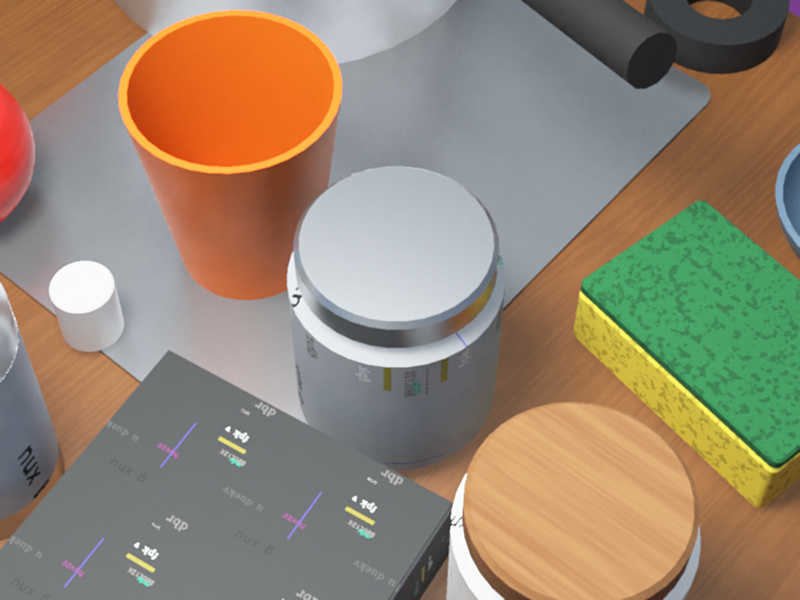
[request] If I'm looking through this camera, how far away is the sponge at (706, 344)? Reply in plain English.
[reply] The estimated depth of the sponge at (706, 344) from the camera is 57.6 cm.
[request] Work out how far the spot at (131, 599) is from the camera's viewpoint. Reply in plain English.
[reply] Relative to the camera, the spot at (131, 599) sits at a depth of 51.3 cm.
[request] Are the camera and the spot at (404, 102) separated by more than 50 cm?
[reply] Yep
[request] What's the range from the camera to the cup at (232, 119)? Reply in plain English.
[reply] The distance between the camera and the cup at (232, 119) comes out to 62.9 cm.
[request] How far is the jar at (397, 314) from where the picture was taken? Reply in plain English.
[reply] In camera coordinates, the jar at (397, 314) has a depth of 50.7 cm.
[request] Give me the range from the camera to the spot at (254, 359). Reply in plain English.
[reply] In this image, the depth of the spot at (254, 359) is roughly 61.3 cm.
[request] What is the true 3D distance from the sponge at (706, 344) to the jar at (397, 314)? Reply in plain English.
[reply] The real-world distance between the sponge at (706, 344) and the jar at (397, 314) is approximately 13.6 cm.
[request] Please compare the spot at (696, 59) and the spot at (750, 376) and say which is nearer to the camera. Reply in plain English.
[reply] Of the two, the spot at (696, 59) and the spot at (750, 376), the one nearest the camera is the spot at (750, 376).
